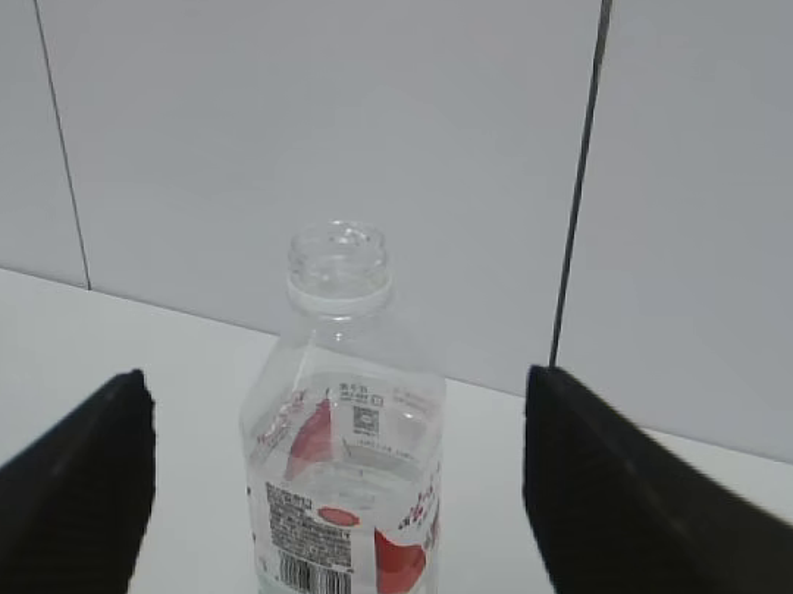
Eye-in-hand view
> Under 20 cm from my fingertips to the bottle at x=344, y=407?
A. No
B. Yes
B
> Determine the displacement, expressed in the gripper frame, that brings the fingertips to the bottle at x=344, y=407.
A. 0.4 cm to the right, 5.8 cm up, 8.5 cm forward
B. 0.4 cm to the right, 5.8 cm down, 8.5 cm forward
B
